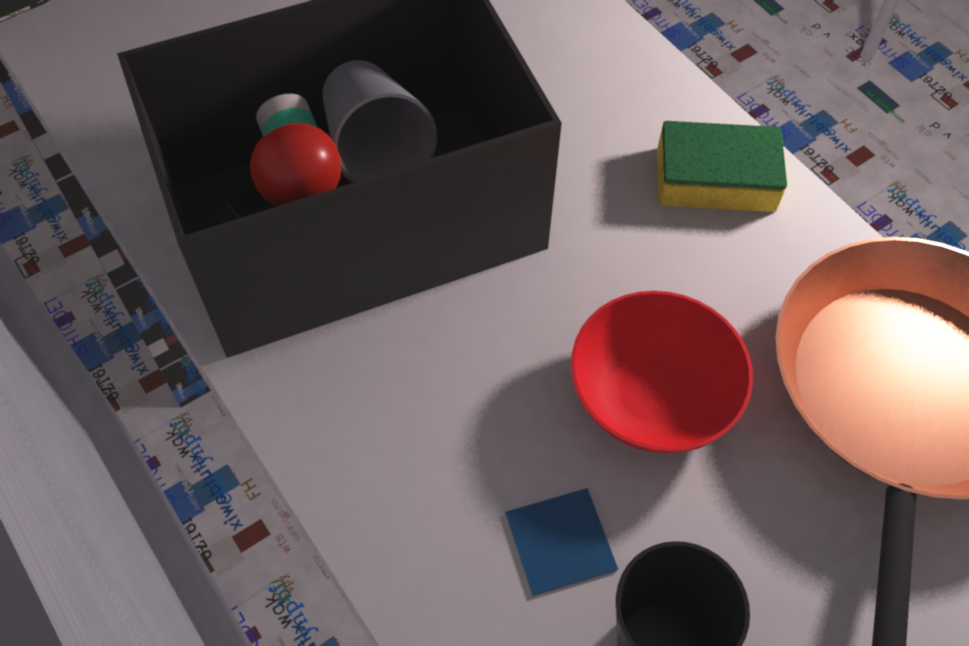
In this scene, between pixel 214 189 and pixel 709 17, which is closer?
pixel 214 189

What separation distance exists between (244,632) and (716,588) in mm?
1084

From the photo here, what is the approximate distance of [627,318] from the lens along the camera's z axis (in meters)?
0.88

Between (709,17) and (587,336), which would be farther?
(709,17)

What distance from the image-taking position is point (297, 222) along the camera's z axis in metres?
0.77

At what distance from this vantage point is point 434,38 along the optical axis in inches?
37.34

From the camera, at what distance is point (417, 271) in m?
0.89

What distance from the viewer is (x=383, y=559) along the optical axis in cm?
79.5

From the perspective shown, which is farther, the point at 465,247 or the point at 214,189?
the point at 214,189

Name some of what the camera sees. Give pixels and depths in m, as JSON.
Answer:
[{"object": "tile", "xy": [560, 541], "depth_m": 0.800}, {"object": "cup", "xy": [375, 122], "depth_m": 0.927}]

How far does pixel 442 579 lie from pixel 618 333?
0.832 feet

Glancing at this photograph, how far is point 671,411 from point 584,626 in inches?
7.59

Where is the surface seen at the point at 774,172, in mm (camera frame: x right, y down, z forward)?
(263, -136, 940)

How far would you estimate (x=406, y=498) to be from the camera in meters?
0.82

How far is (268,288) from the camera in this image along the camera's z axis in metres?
0.82

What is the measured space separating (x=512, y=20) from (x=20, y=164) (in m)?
1.41

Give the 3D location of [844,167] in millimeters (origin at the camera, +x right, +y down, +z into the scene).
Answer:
(738, -319, 2127)

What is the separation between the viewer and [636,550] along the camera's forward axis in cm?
80.0
